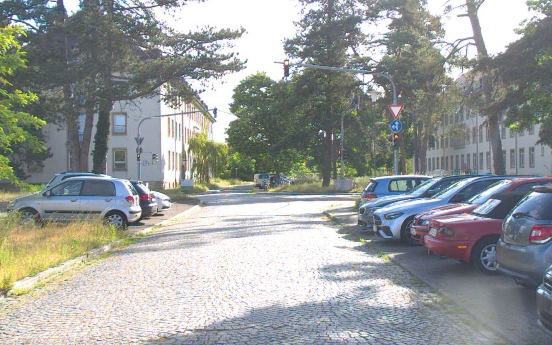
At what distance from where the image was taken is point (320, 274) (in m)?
10.6

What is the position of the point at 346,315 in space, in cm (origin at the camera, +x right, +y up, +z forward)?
(79, -152, 755)

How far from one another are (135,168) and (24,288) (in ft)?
196

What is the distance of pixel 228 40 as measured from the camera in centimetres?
4029

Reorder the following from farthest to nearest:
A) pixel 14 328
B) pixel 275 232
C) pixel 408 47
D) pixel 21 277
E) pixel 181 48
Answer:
pixel 408 47 → pixel 181 48 → pixel 275 232 → pixel 21 277 → pixel 14 328

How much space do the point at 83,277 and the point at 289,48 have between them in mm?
52842

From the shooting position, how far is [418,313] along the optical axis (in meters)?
7.73

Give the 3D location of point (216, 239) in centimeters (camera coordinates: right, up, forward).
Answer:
(-141, -154, 1615)

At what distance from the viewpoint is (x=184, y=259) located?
12.4 meters

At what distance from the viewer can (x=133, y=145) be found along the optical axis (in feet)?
225

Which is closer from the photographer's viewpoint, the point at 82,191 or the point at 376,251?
the point at 376,251

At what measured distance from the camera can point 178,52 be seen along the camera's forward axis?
40.1m

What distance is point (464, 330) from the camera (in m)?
7.06

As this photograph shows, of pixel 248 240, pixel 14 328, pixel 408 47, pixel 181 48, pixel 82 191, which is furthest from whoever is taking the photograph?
pixel 408 47

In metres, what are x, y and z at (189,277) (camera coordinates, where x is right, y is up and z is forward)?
(-1.27, -1.47, 9.95)

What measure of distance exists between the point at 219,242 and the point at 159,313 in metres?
8.04

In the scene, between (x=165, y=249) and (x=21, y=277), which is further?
(x=165, y=249)

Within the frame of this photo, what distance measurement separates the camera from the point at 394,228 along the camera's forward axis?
15.0 m

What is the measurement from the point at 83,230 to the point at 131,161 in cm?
5311

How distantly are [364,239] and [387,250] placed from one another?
2619 mm

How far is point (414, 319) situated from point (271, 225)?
43.2 feet

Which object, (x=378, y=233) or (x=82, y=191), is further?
(x=82, y=191)

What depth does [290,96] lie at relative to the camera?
3007 inches
